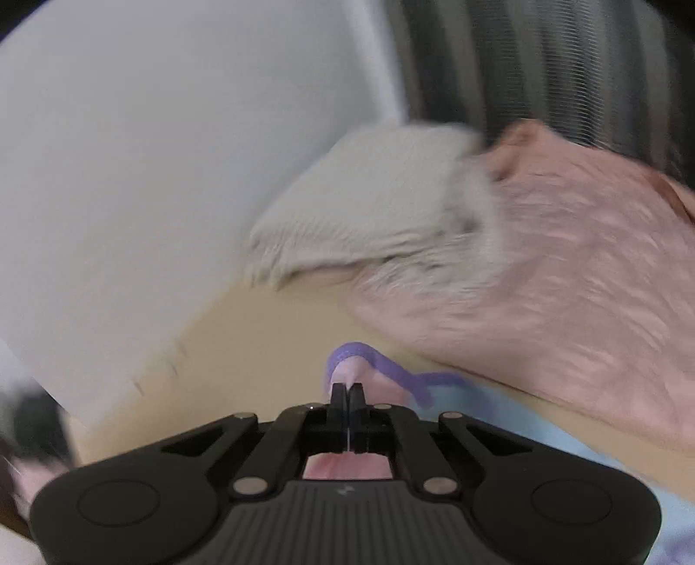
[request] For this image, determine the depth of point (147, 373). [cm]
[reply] Around 35.4 centimeters.
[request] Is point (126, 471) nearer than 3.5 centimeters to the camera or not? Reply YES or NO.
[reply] NO
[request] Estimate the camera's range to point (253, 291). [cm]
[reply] I'd estimate 42.7 centimeters.
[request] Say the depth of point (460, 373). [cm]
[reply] I'd estimate 24.8 centimeters.
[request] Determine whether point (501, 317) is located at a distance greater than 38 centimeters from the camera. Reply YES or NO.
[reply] NO
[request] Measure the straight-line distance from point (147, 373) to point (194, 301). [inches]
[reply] Looks like 5.5 inches.
